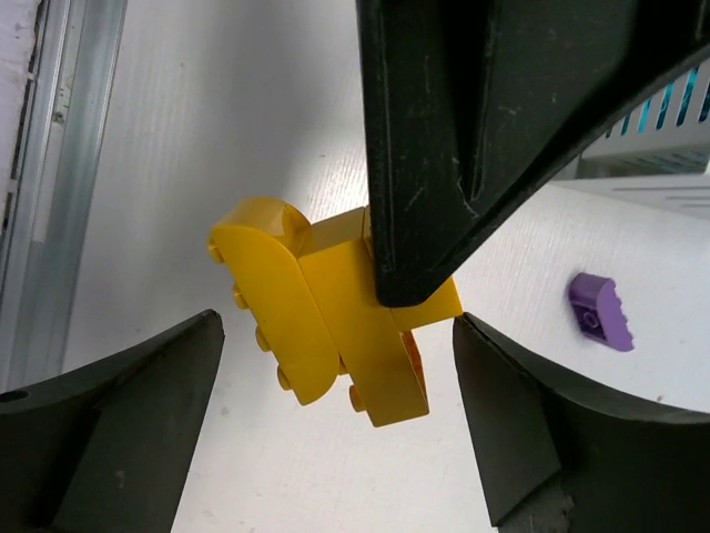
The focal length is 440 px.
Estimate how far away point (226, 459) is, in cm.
31.1
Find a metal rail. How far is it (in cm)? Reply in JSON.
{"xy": [50, 167], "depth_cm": 26.2}
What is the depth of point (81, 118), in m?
0.261
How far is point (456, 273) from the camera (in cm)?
32.8
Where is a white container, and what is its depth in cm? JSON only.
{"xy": [655, 138], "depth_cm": 24.9}
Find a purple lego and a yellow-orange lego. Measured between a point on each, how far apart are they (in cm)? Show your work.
Purple lego: at (599, 312), depth ≈ 32.6 cm
Yellow-orange lego: at (323, 317), depth ≈ 12.4 cm
Difference in the image plane ≈ 19.5 cm
Depth difference = 32.6 - 12.4 = 20.2 cm
Distance = √(difference in the image plane² + depth difference²) = √(19.5² + 20.2²) = 28.1 cm
